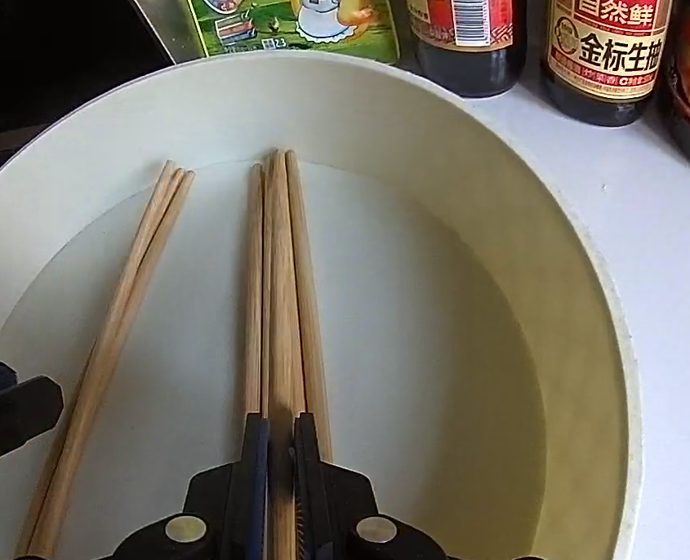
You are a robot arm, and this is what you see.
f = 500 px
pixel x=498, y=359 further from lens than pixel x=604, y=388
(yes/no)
Yes.
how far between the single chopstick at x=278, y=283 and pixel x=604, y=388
About 12.1 cm.
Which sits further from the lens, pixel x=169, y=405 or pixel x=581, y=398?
Pixel x=169, y=405.
